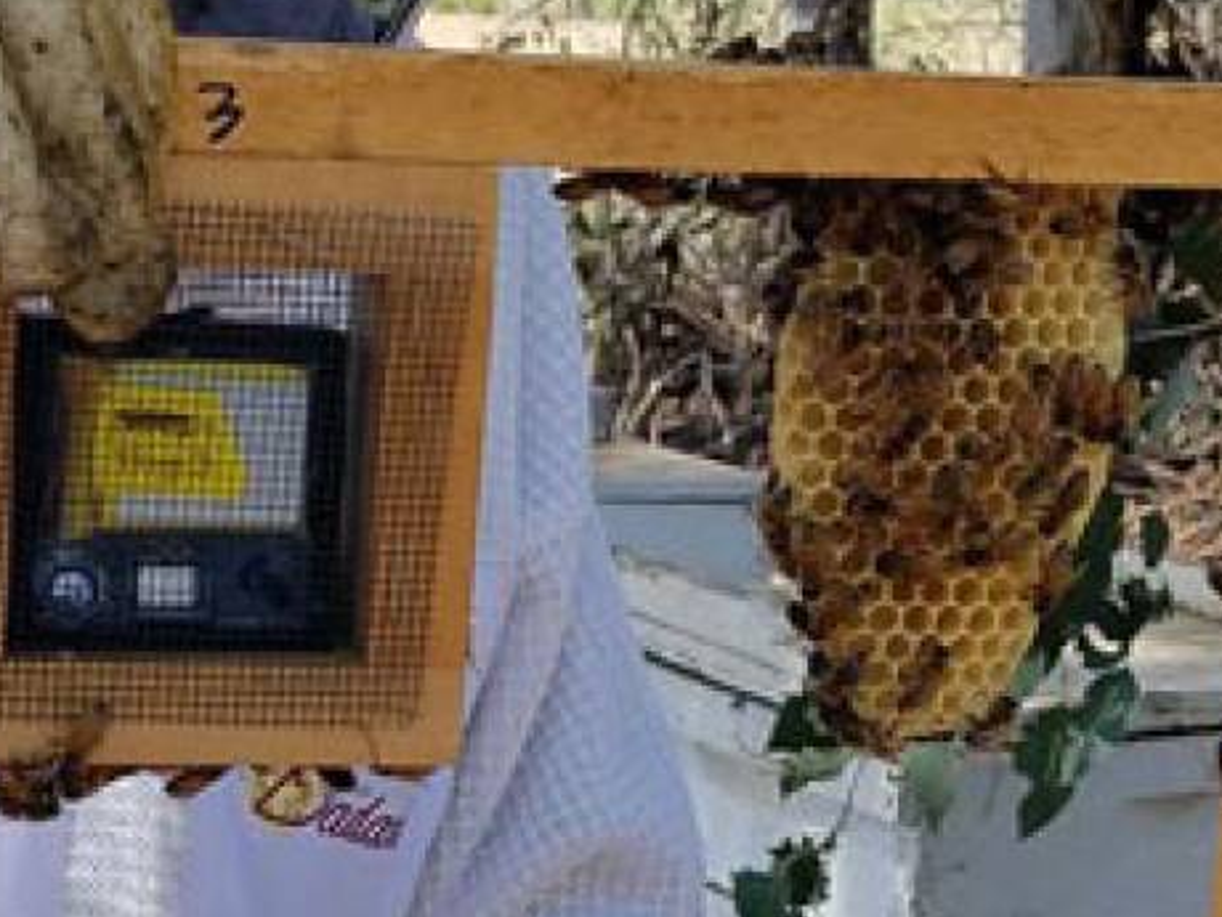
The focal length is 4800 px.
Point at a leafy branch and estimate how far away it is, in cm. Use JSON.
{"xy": [1024, 740], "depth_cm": 134.7}
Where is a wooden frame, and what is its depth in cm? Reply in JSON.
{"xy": [227, 684], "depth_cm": 87.4}
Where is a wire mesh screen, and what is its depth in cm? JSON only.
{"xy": [208, 485], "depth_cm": 86.6}
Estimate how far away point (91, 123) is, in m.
0.813
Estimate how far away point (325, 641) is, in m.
0.876
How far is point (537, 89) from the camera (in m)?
0.848
